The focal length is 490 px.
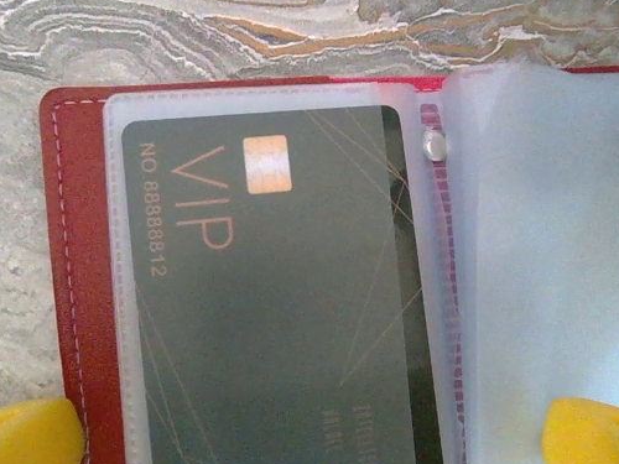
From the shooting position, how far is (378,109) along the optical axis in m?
0.10

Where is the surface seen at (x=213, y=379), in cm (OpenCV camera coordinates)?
(-1.8, 2.7, 8.8)

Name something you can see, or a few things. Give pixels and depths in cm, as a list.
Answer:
- card holder [84, 255]: 9.1 cm

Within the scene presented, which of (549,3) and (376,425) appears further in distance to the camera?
(549,3)

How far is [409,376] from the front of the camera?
0.308 ft

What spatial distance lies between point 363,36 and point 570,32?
0.167 ft

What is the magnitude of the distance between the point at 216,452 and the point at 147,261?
0.121 ft

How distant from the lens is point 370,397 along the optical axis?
0.09 metres

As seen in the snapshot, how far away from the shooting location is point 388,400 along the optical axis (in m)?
0.09

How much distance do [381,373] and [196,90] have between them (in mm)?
65

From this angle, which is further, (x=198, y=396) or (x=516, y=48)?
(x=516, y=48)

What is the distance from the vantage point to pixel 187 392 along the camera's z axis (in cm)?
8.7

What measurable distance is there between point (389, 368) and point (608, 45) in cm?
9.5

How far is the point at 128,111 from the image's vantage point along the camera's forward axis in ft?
0.30

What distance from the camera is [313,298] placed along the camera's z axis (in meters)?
0.09

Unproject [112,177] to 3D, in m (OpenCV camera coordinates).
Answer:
(-0.037, -0.010, 0.091)

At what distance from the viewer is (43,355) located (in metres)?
0.10
